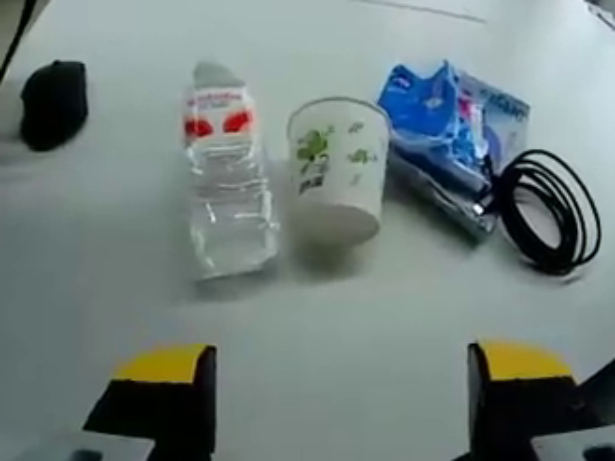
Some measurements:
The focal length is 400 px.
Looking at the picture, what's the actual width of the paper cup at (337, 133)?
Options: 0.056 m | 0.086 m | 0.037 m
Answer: 0.056 m
